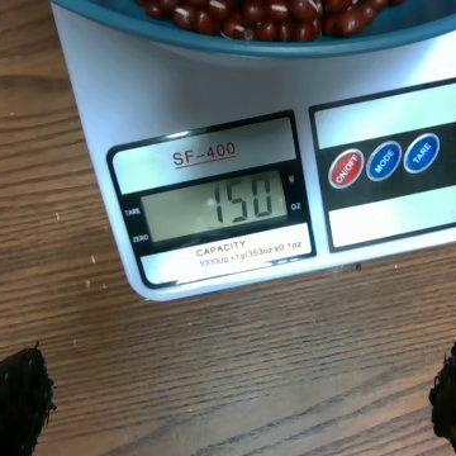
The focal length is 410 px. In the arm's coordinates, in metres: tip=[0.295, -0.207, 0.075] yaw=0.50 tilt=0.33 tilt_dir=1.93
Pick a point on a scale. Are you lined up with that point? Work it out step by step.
Scale: at (304, 190)
Going straight down, the gripper lands at: (241, 291)
Gap right in the image: about 0.023 m
Gap up in the image: about 0.040 m
Image right, in the arm's axes = (cos(yaw), sin(yaw)) = (cos(0.50), sin(0.50)) = (0.878, 0.479)
Image up, in the arm's axes = (-sin(yaw), cos(yaw)) = (-0.479, 0.878)
Move = gap right * image right + gap up * image up = 0.023 * (0.878, 0.479) + 0.040 * (-0.479, 0.878) = (0.001, 0.046) m
Target = tip + move = (0.295, -0.207) + (0.001, 0.046) = (0.296, -0.161) m
Distance to move = sqrt(0.001^2 + 0.046^2) = 0.046 m
Lined up (within 0.02 m)? 0.046 >= 0.02, so no
